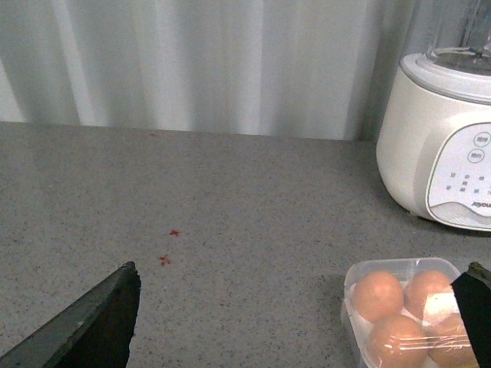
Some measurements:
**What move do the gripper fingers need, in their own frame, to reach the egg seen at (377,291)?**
About 0.086 meters right, 0.157 meters down and 0.157 meters forward.

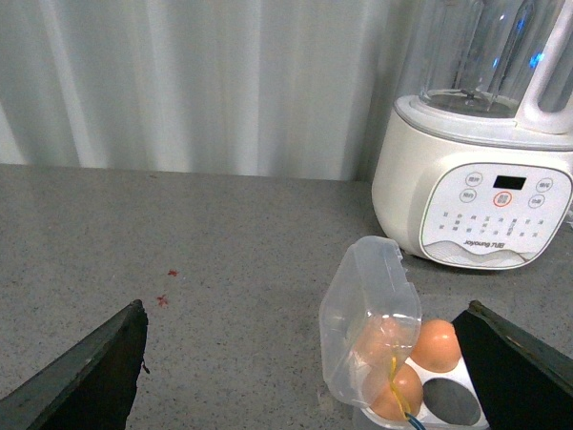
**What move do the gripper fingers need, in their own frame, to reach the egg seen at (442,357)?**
About 0.127 meters right, 0.159 meters down and 0.129 meters forward.

